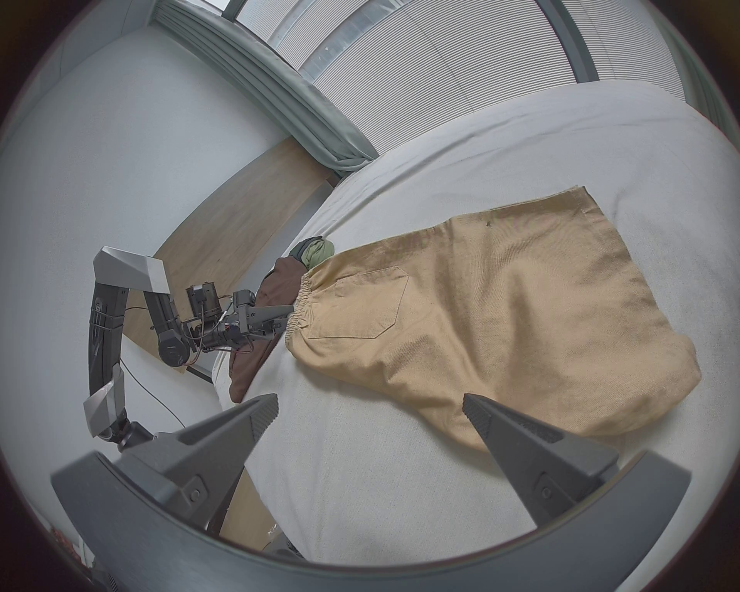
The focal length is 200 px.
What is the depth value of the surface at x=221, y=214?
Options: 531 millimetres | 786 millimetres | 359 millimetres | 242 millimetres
786 millimetres
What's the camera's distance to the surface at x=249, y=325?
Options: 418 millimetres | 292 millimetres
292 millimetres
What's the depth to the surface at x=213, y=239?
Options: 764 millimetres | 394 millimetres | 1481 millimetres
764 millimetres
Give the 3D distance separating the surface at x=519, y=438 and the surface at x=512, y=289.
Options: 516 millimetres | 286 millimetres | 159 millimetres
159 millimetres
